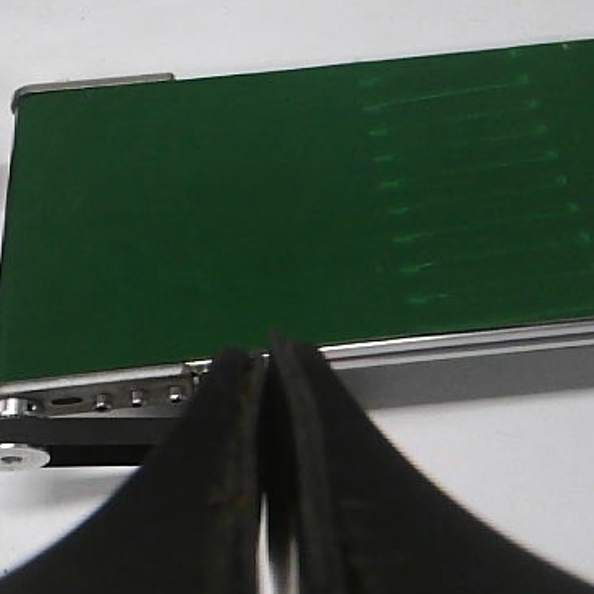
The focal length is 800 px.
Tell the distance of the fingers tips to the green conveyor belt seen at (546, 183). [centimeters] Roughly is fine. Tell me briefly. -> Roughly 27 centimeters.
